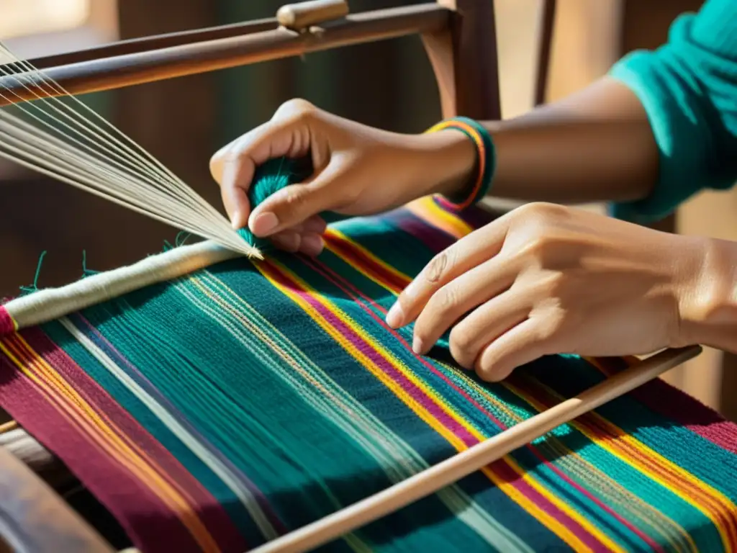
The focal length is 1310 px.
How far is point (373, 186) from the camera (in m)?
0.79
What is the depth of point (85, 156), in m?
0.73
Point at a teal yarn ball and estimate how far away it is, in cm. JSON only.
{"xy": [274, 183], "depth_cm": 76.0}
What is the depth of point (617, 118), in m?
0.89
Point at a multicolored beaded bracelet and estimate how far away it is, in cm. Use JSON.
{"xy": [481, 161], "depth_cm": 83.2}
